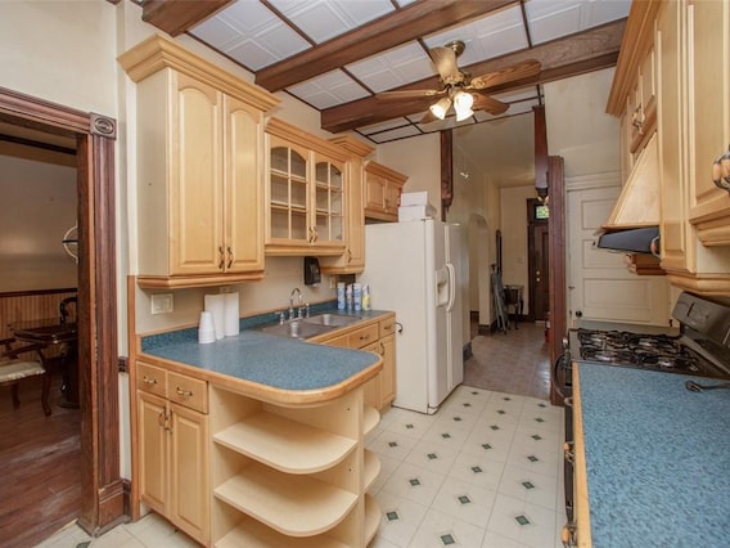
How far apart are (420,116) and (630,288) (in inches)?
104

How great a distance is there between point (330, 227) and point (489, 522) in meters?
2.31

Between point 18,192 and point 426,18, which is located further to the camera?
point 18,192

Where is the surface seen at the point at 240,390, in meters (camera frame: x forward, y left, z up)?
(1.46, 0.53, -0.50)

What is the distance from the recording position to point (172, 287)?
1.78 meters

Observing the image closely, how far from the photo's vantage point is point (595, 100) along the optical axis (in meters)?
2.77

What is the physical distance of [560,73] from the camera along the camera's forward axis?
250 cm

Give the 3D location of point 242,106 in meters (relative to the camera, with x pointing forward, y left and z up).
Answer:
(2.07, 0.74, 1.01)

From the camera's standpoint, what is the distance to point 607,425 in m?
1.04

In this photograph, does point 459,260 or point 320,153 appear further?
point 459,260

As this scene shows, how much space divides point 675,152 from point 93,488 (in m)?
2.97

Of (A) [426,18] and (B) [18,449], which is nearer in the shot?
(A) [426,18]

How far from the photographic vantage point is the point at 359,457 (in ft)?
4.97

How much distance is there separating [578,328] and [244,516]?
2371mm

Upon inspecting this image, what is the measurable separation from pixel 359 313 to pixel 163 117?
2.08 metres

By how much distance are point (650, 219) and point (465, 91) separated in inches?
55.5

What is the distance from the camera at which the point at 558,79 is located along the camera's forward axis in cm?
259

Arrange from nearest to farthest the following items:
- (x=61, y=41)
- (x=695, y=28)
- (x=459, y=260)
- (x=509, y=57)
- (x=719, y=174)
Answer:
(x=719, y=174)
(x=695, y=28)
(x=61, y=41)
(x=509, y=57)
(x=459, y=260)

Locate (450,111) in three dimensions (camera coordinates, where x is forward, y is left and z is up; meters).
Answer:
(2.74, -0.69, 1.31)

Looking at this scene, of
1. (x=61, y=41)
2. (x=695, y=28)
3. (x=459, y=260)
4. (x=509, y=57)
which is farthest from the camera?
(x=459, y=260)

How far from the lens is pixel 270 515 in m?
1.44

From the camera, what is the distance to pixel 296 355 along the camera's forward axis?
1.79 meters

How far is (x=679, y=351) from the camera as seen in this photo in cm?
172
